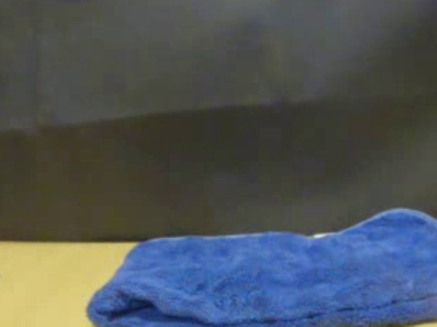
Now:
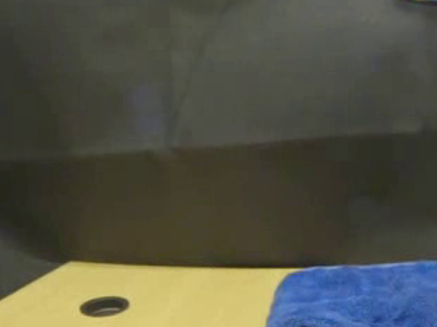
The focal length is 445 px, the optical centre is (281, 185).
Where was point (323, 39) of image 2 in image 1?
[180, 17]
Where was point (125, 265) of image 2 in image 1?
[9, 242]
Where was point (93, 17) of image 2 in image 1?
out of view
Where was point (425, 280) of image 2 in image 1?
[261, 250]
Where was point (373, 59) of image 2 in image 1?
[228, 34]
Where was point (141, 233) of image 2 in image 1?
[18, 211]
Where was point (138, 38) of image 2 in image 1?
[11, 24]
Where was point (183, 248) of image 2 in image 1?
[55, 224]
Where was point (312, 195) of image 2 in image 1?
[170, 170]
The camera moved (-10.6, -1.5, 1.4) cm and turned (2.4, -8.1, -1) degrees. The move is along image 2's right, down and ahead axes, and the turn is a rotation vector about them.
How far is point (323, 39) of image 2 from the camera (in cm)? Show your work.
Match in image 1: (180, 17)
Lens distortion: too large to triangulate
Depth by eye ≈ 54.8 cm
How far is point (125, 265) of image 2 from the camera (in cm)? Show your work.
Match in image 1: (9, 242)
Lens distortion: too large to triangulate
Depth by eye ≈ 63.4 cm
